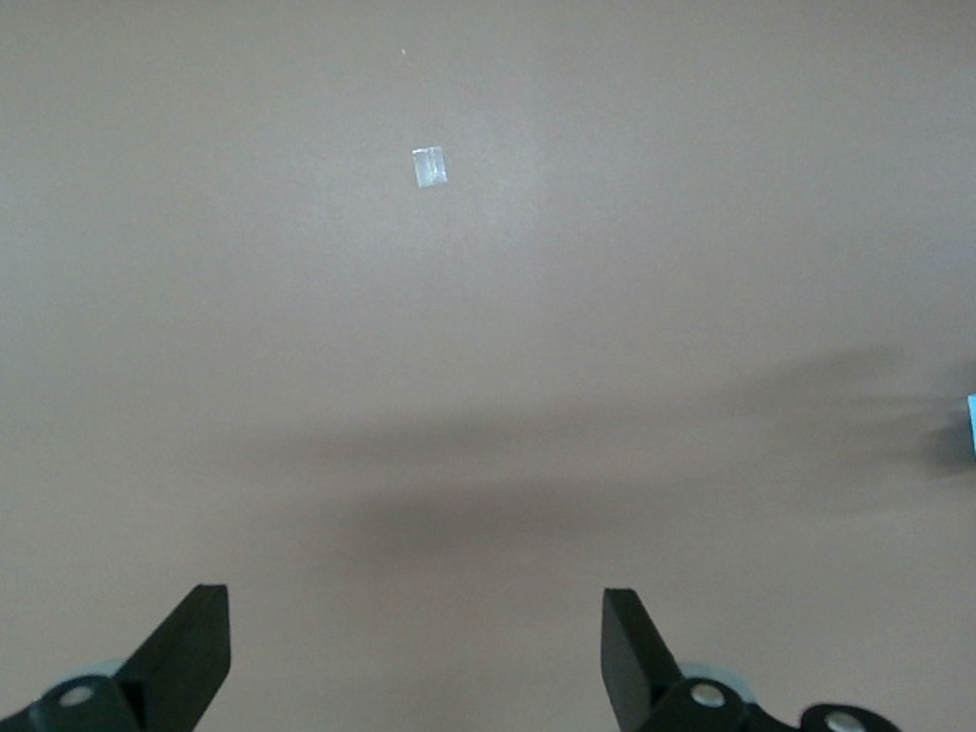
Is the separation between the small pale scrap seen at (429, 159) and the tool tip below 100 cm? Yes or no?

Yes.

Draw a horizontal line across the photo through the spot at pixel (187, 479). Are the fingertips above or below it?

Below.

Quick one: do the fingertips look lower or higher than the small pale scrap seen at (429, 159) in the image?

Lower.

